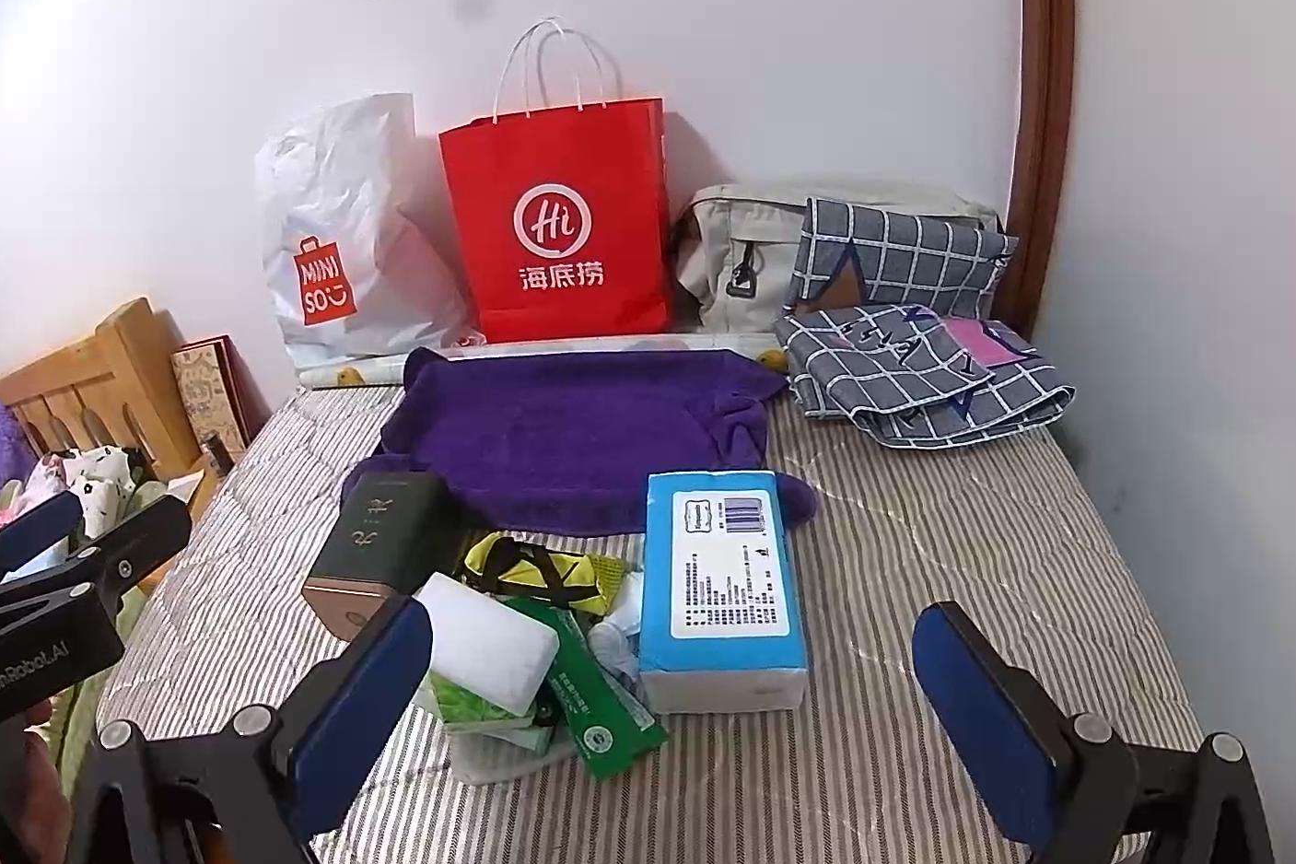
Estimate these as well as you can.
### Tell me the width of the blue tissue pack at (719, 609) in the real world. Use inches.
I'd estimate 3.4 in.

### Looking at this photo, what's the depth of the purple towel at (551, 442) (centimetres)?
51.5 cm or so.

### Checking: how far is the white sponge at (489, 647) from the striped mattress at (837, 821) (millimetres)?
That's roughly 214 mm.

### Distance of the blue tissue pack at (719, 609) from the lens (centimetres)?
The camera is 30.4 cm from the blue tissue pack at (719, 609).

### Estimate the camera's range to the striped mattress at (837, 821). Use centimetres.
25.3 cm or so.

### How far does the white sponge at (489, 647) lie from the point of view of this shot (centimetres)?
About 27.3 cm.

